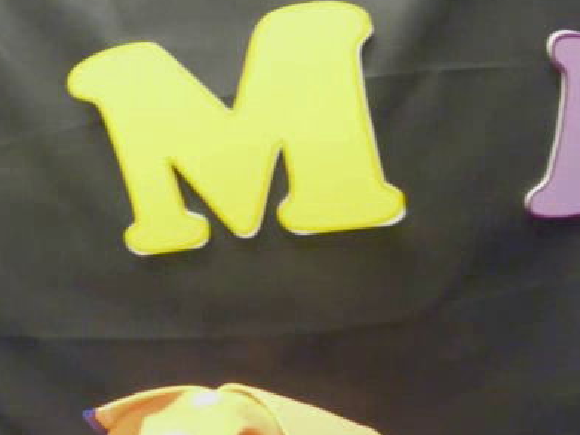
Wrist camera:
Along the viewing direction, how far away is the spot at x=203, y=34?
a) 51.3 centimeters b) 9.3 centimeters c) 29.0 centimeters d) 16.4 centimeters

a

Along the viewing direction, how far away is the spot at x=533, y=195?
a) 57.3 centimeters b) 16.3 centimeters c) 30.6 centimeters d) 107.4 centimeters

a

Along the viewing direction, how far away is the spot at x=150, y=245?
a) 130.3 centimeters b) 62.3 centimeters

b

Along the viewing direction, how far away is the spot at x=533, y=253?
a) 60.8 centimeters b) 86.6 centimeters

a

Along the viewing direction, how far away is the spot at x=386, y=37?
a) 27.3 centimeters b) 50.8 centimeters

b

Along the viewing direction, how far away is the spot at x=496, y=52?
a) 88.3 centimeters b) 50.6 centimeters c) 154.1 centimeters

b

